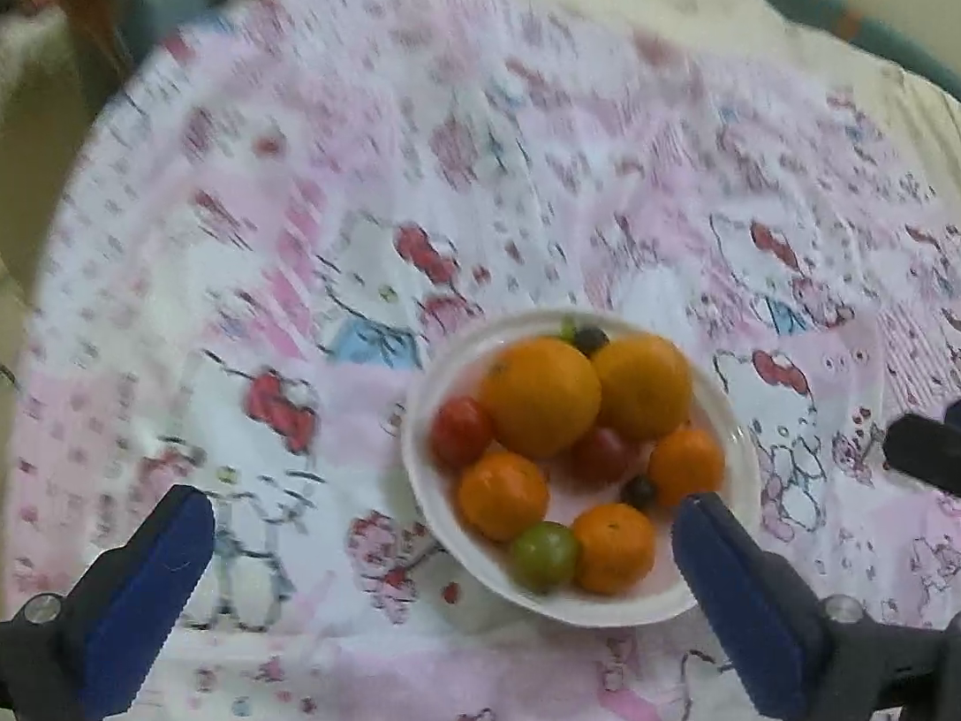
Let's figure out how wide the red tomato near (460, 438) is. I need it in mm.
about 33 mm

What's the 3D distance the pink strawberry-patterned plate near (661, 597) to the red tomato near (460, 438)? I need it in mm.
about 124 mm

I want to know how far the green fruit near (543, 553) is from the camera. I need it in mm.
about 219 mm

